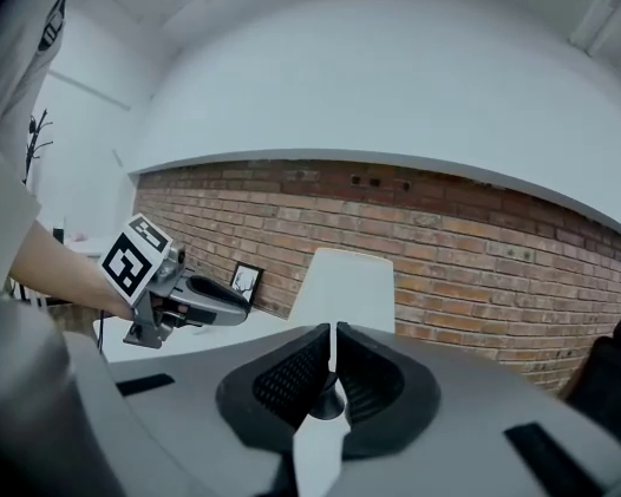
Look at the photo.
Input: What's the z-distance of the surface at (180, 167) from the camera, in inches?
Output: 43.8 inches
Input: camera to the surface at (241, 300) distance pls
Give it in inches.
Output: 9.9 inches
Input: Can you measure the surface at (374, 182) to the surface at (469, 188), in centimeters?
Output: 35.6 centimeters
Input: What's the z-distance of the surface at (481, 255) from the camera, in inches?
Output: 18.0 inches
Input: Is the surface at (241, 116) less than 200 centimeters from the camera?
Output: yes
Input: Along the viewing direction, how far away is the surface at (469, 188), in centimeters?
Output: 46.4 centimeters
